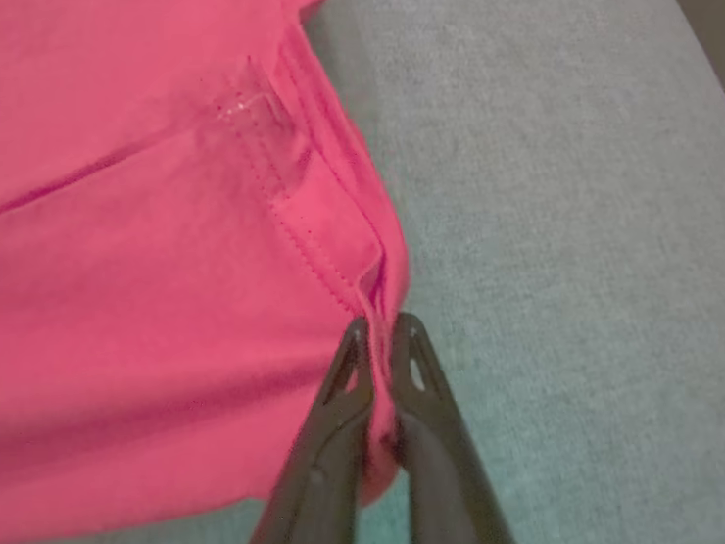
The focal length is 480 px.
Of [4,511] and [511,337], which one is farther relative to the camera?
[511,337]

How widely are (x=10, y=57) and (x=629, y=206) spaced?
21.2 cm

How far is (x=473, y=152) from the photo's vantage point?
17.2 centimetres

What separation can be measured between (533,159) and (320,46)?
0.284 ft

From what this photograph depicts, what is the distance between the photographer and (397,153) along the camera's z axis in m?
0.166

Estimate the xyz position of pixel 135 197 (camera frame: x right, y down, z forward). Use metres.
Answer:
(-0.065, -0.021, 0.140)

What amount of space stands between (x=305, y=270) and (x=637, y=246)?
122 mm

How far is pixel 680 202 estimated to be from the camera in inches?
7.38

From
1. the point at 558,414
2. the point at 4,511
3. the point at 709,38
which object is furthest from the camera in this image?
the point at 709,38

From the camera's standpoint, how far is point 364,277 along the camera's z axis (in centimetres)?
14.0

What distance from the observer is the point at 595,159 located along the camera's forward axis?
18.3 cm

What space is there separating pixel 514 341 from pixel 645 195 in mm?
85

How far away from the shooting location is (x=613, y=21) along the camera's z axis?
0.712 ft

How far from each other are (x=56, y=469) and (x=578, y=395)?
0.151 meters

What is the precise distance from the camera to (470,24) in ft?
0.633

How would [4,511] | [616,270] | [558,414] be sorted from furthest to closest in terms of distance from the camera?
[616,270] > [558,414] > [4,511]

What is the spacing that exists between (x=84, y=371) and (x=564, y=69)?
0.660 feet

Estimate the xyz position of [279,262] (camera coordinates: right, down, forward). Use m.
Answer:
(-0.025, -0.003, 0.146)

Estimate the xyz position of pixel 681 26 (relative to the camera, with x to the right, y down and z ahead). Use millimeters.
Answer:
(161, -124, 238)

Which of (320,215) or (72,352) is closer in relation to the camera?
(72,352)

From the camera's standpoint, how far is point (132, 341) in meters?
0.131

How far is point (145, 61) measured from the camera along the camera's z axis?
6.08 inches
